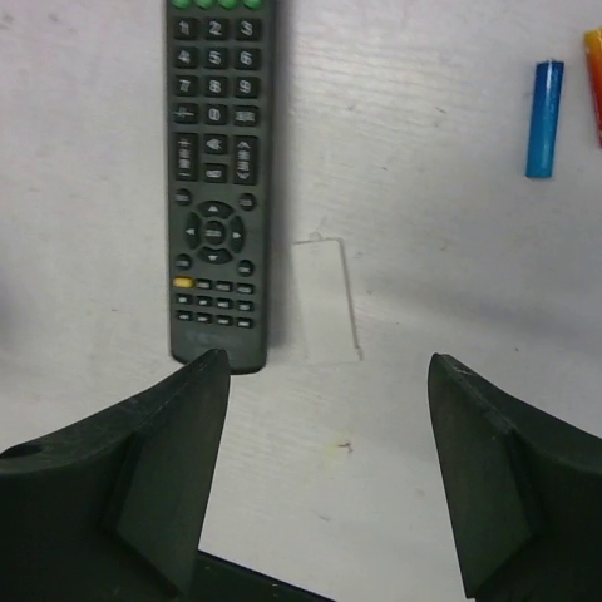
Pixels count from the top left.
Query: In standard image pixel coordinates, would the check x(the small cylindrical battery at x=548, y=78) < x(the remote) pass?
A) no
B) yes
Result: A
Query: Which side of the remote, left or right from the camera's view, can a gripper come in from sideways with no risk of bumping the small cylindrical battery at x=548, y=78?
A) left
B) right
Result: A
